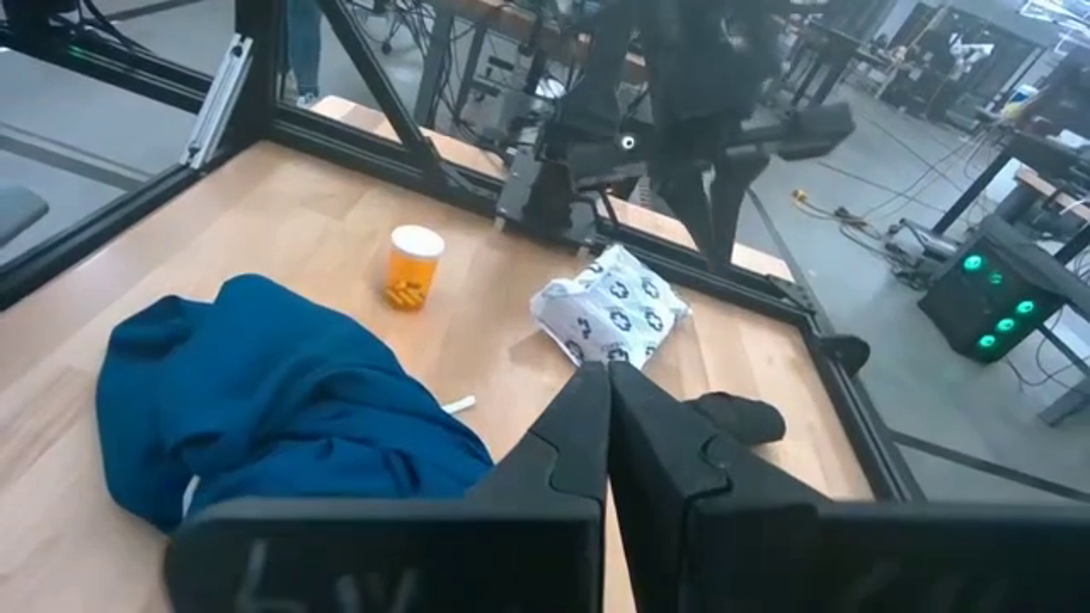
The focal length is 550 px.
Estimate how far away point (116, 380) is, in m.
0.336
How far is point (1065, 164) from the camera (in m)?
3.168
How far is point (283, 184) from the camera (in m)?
0.584
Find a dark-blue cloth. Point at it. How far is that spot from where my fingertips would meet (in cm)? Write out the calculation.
Where the fingertips would meet: pixel (595, 399), depth ≈ 10.9 cm
Dark-blue cloth: pixel (271, 409), depth ≈ 28.9 cm
Forward = object depth - fingertip depth = 28.9 - 10.9 = 18.0 cm
Right of the fingertips ≈ -15.2 cm
Down from the fingertips ≈ 3.6 cm
Straight-line distance = √(forward² + right² + down²) = √(18.0² + (-15.2)² + 3.6²) = 23.8 cm
